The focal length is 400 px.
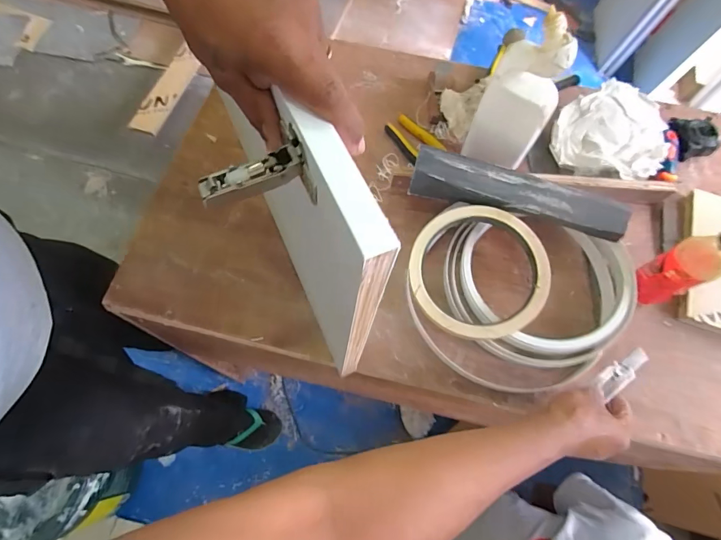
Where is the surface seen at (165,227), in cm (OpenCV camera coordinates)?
(-29.9, -6.6, 61.4)

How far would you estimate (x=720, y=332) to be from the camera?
1.832ft

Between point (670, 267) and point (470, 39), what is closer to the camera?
point (670, 267)

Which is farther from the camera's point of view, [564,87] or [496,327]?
[564,87]

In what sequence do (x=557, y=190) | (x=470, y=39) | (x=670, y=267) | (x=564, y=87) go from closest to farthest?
(x=670, y=267) → (x=557, y=190) → (x=564, y=87) → (x=470, y=39)

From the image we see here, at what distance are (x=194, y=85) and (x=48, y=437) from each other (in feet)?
5.468

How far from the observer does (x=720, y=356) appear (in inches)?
21.76

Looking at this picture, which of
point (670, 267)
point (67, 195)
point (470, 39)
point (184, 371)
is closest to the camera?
point (670, 267)

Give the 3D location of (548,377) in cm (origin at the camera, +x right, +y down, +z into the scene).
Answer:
(25.5, 14.6, 54.1)

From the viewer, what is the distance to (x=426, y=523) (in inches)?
11.20

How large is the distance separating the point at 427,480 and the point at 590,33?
242.2 centimetres

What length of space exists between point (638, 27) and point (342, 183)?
6.568 ft

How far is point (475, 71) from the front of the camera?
72.6 centimetres

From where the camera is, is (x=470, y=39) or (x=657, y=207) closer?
(x=657, y=207)

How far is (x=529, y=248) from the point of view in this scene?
1.791 feet

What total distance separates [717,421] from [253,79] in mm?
682

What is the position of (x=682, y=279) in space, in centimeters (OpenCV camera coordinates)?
(39.2, 1.2, 48.7)

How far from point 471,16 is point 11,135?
2091mm

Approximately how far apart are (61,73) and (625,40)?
96.25 inches

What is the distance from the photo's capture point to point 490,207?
0.567 metres

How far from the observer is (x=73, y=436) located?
513 mm

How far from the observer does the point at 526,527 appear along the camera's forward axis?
2.334 feet

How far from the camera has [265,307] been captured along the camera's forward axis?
22.49 inches
